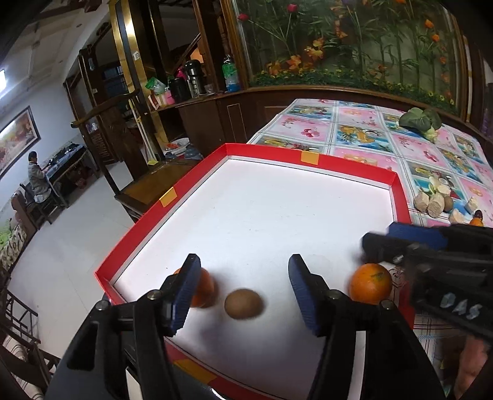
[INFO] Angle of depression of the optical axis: 40 degrees
